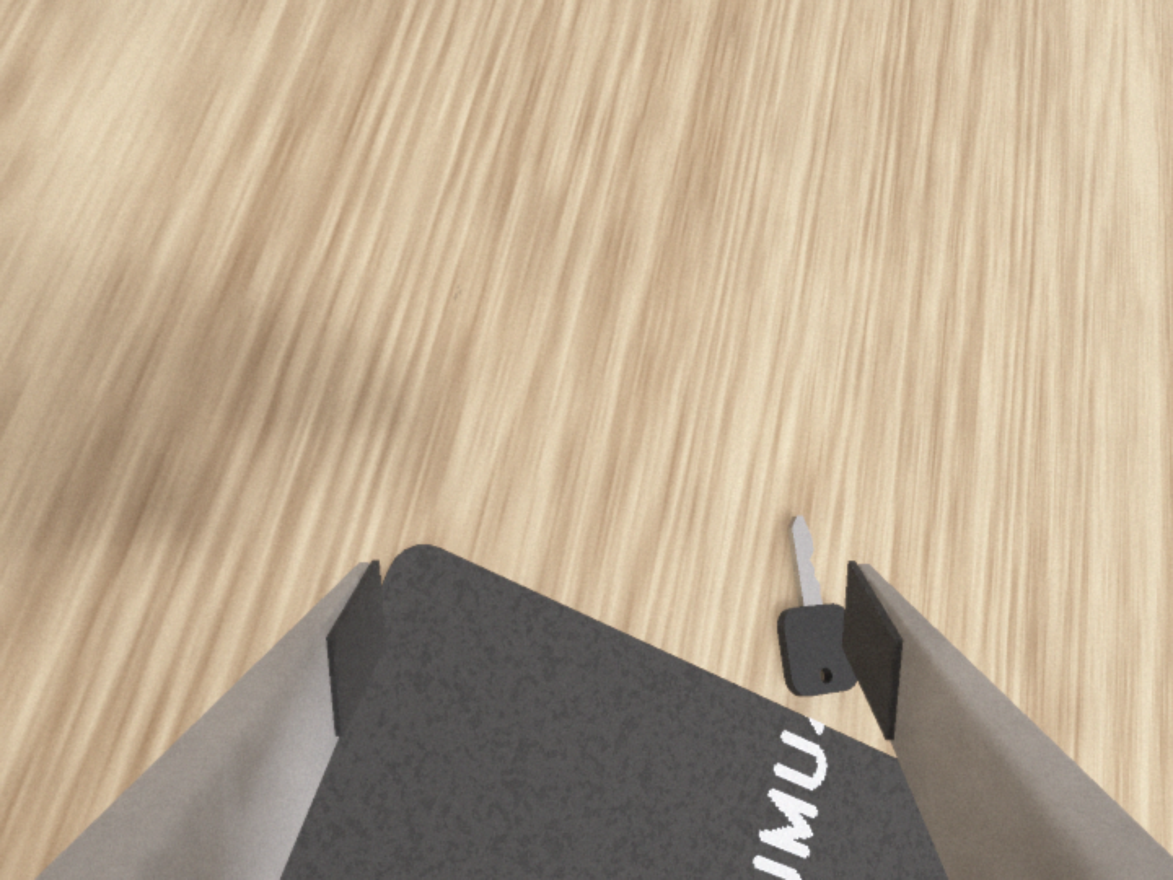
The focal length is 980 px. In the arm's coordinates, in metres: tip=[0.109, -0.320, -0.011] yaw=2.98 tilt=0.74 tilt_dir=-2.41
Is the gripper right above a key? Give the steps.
Key: pixel (812, 628)
Going straight down, the gripper lands at: (485, 626)
Error right in the picture ≈ 0.088 m
Error up in the picture ≈ 0.003 m
Picture right, in the arm's axes = (cos(yaw), sin(yaw)) = (cos(2.98), sin(2.98)) = (-0.987, 0.161)
Picture up, in the arm's axes = (-sin(yaw), cos(yaw)) = (-0.161, -0.987)
Move = error right × picture right + error up × picture up = 0.088 × (-0.987, 0.161) + 0.003 × (-0.161, -0.987) = (-0.087, 0.011) m
New position = tip + move = (0.109, -0.320) + (-0.087, 0.011) = (0.022, -0.309) m
Length of the move = √((-0.087)² + 0.011²) = 0.088 m
Lined up (within 0.02 m)? 0.088 ≥ 0.02, so no
